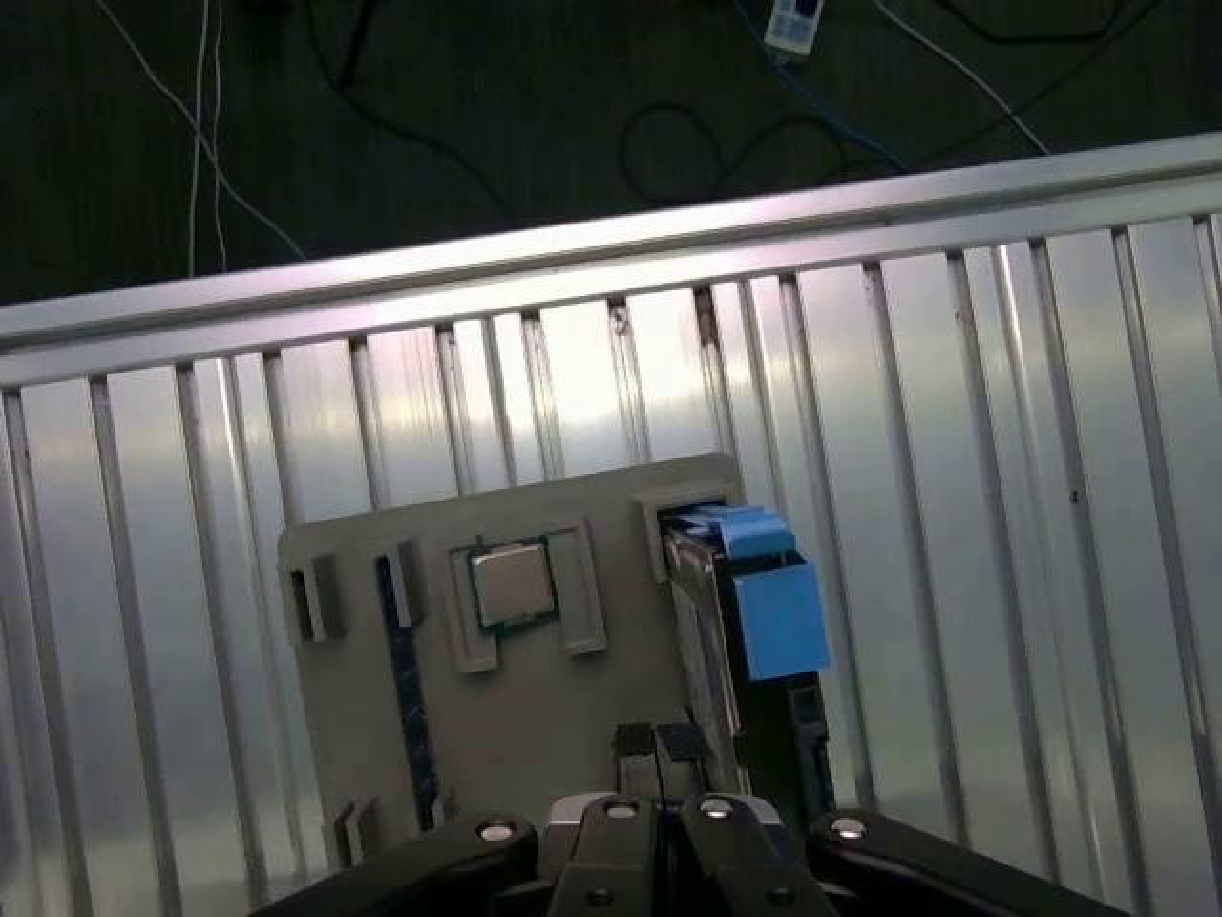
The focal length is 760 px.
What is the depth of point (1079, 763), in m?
0.349
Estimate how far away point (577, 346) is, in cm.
35.0
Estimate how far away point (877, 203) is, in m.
0.351
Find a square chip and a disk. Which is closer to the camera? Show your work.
Square chip: at (510, 585), depth ≈ 32.7 cm
Disk: at (711, 621), depth ≈ 20.7 cm
Comparison: 20.7 < 32.7
Closer: disk
